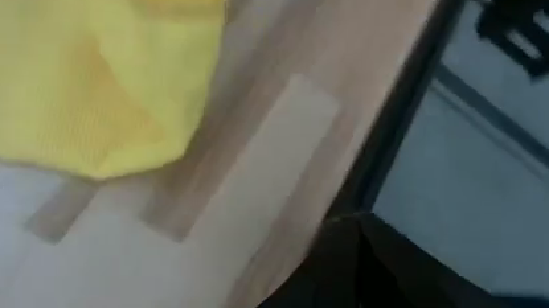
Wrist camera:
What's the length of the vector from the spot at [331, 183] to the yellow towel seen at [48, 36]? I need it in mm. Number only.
153
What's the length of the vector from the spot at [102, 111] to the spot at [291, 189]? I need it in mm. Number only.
97
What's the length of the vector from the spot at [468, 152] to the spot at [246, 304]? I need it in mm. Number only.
1214
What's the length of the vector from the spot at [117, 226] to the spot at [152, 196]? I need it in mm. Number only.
20
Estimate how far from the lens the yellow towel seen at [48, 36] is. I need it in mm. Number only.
206
